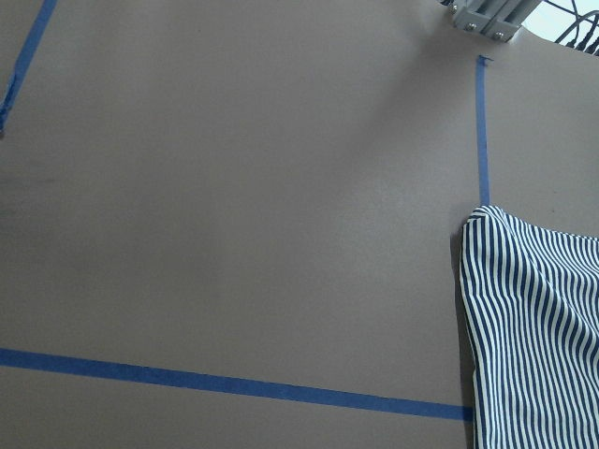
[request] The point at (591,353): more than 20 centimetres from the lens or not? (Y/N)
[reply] Y.
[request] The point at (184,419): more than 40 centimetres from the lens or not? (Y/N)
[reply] N.
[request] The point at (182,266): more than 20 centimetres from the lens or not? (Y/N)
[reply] Y.
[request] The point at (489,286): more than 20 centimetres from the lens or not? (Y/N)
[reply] Y.
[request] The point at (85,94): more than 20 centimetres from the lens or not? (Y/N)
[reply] Y.
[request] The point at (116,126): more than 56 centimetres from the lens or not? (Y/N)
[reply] N.
